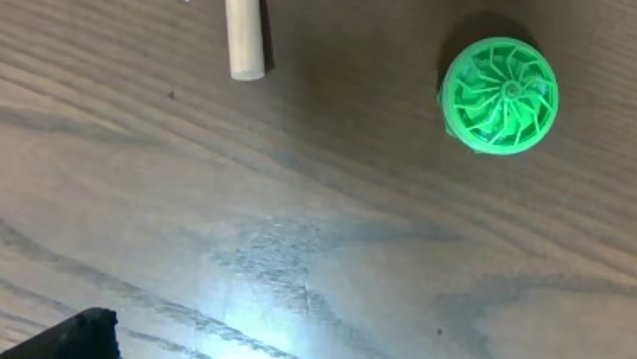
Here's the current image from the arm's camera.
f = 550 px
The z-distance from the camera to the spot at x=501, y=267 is 25.7 centimetres.
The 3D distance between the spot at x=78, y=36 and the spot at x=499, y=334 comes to 24.2 centimetres.
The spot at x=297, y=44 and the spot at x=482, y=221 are 12.2 centimetres apart.
